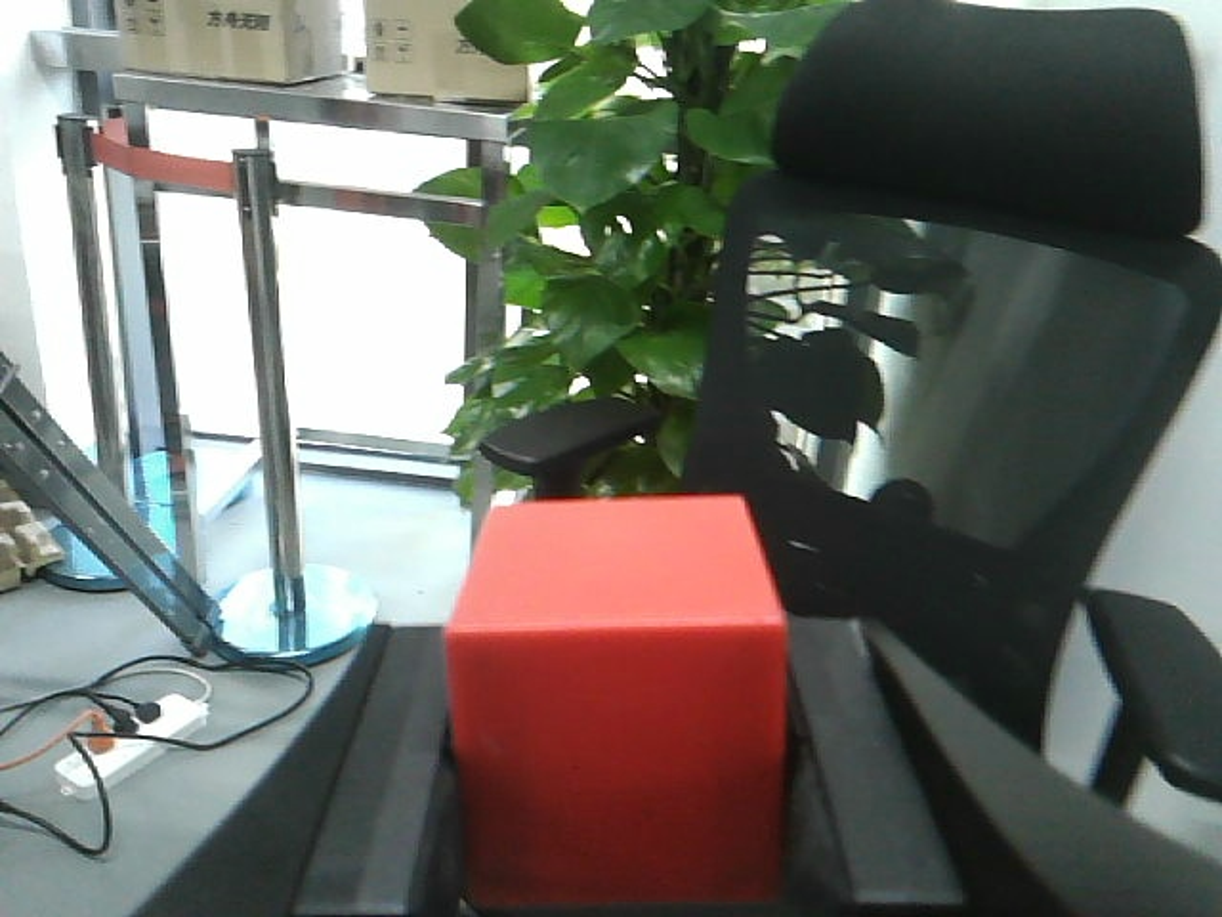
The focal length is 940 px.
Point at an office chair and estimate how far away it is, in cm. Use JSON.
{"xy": [995, 346], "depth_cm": 94.6}
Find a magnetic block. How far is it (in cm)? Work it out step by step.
Location: (619, 698)
Opposite edges: (448, 703), (786, 697)
Size in pixels = sqrt((786 - 448)**2 + (703 - 697)**2) = 338 px
Physical size ~ 3.6 cm
Distance from the camera = focal length * physical size / size in pixels = 940 * 3.6 / 338 = 10.0 cm
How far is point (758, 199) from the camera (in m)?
1.030
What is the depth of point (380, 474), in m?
2.407
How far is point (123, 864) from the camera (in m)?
1.253
